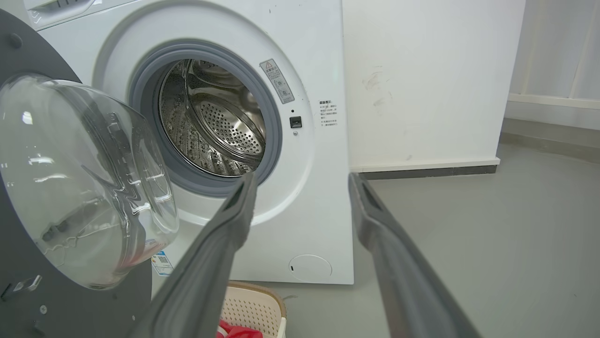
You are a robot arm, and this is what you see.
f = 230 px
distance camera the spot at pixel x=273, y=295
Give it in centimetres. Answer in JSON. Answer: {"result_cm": 49.5}
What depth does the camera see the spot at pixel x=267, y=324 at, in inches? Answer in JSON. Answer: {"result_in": 21.0}
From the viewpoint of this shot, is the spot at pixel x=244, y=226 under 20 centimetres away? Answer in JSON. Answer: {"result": true}
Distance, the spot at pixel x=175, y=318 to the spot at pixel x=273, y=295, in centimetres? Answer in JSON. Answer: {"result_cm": 50.4}
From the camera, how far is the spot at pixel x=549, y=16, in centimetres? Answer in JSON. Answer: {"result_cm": 97.5}
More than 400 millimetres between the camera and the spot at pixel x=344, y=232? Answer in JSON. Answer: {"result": true}
